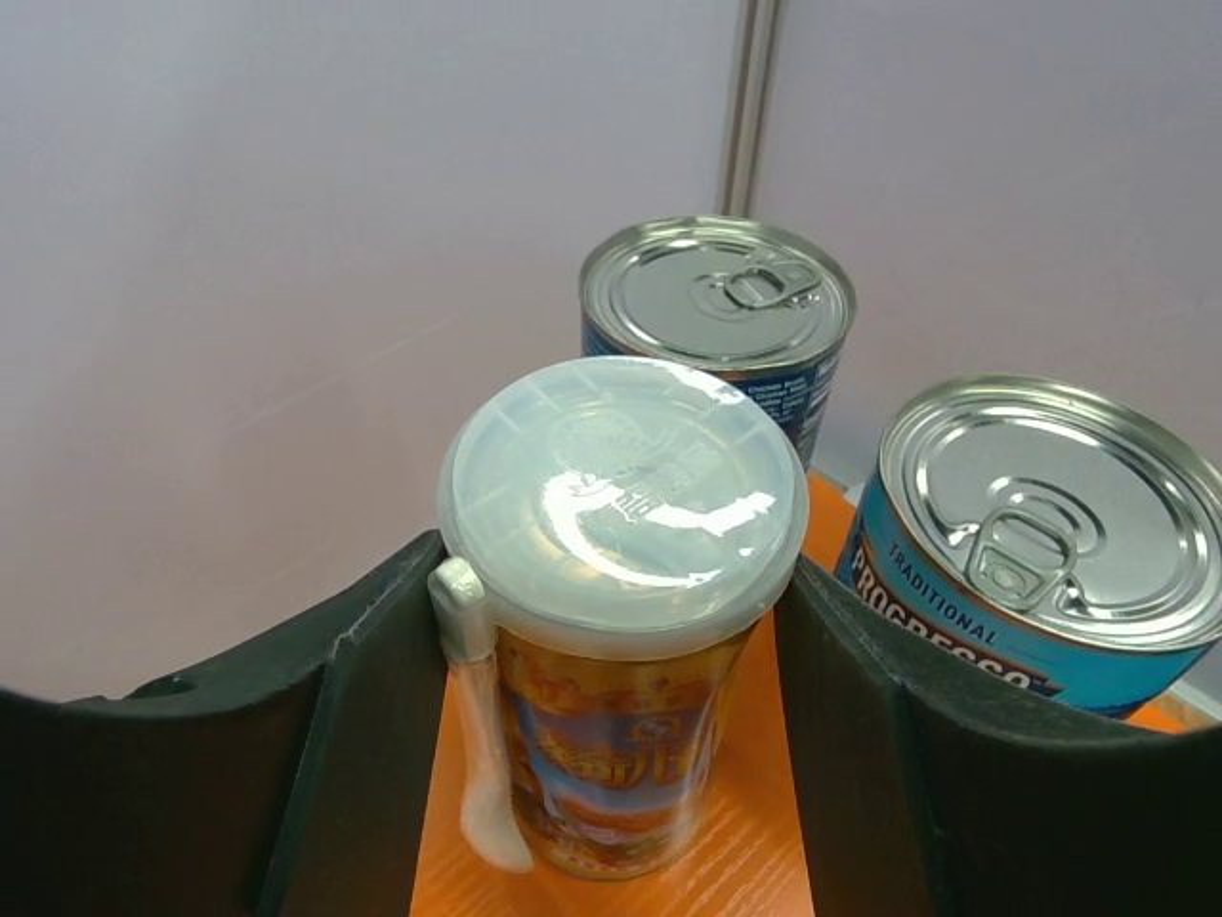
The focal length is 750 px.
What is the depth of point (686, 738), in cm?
14.9
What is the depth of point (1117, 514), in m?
0.17
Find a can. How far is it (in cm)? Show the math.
Position in the image: (728, 297)
Edges: (599, 247), (833, 368)
Span in pixels = sqrt((833 - 599)**2 + (368 - 247)**2) = 263 px
Real span ~ 8.6 cm
Distance from the camera = focal length * real span / span in pixels = 750 * 8.6 / 263 = 24.5 cm
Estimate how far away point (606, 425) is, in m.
0.14
